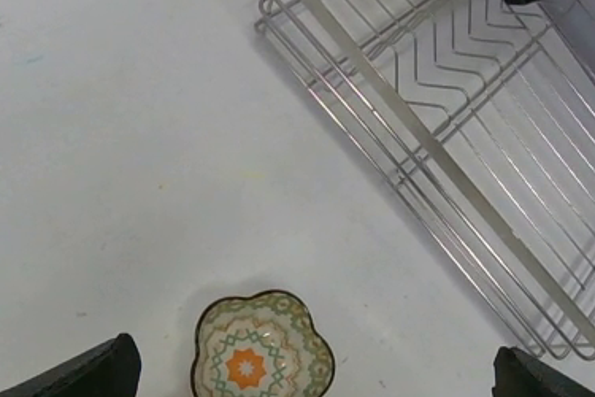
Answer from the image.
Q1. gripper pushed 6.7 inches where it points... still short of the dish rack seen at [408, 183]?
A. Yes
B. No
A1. A. Yes

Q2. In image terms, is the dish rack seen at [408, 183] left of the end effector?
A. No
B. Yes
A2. A. No

